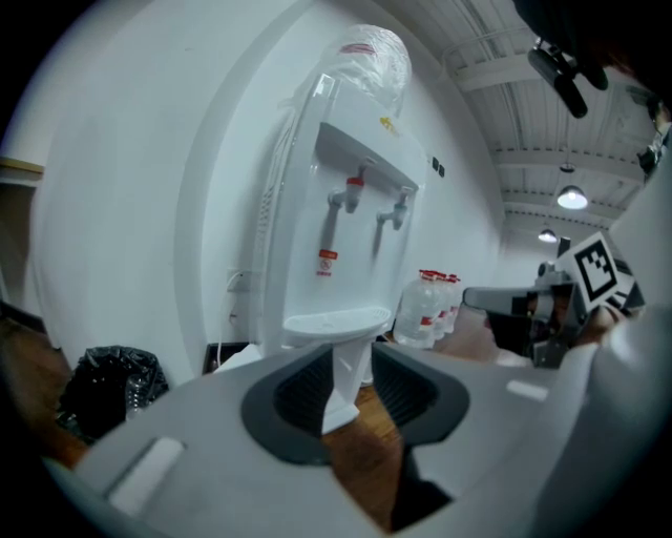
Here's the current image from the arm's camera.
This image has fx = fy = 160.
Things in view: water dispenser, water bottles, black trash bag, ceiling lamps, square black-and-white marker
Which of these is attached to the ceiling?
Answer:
lamps
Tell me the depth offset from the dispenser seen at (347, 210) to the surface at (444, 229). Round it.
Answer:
Roughly 38 in farther from the camera.
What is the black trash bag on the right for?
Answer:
The black trash bag is on the left, not the right, and it seems to line a bin.
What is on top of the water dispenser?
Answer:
a plastic-wrapped bottle
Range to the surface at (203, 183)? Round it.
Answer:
Roughly 13 in from the viewpoint.
